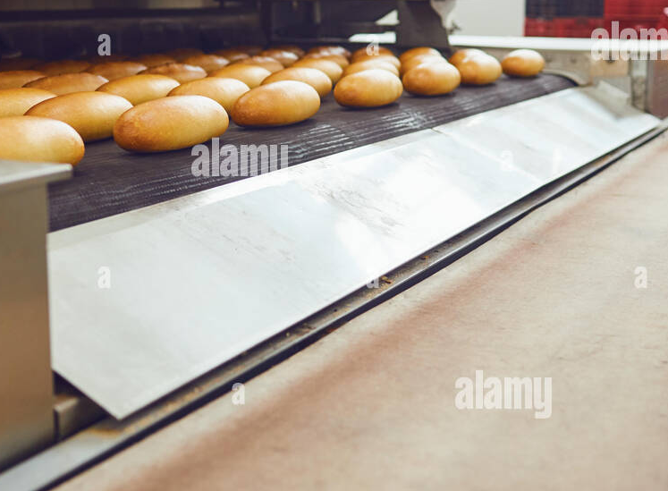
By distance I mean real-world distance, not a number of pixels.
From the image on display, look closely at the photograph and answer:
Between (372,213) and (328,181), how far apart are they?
3.6 inches

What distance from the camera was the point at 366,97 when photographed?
214 centimetres

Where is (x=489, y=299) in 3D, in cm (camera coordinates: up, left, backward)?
(-8, -23, -142)

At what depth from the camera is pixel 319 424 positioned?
0.97m

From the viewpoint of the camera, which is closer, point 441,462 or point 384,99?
point 441,462

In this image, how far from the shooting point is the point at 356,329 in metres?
1.24

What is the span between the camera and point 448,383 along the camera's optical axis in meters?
1.09

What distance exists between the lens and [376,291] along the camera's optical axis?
4.50 feet

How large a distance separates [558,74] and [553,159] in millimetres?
926

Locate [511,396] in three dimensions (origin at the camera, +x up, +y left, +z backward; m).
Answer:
(-0.17, -0.19, -1.06)

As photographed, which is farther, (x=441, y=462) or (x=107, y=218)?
(x=107, y=218)

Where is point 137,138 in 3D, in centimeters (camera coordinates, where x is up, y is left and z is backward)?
(17, 32, -148)

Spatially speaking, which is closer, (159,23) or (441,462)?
(441,462)

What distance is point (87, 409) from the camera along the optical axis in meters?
0.89

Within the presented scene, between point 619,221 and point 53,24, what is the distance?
142 cm

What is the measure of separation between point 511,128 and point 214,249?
137 centimetres

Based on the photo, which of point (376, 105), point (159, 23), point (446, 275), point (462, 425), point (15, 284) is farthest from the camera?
point (159, 23)

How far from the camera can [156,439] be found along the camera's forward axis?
902 mm

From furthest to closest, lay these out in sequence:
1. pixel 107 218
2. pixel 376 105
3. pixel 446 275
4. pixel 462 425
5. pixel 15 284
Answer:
pixel 376 105, pixel 446 275, pixel 107 218, pixel 462 425, pixel 15 284

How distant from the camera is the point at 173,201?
1.29m

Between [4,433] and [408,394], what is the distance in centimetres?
45

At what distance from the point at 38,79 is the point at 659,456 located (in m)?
1.35

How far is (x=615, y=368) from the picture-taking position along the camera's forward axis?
116 centimetres
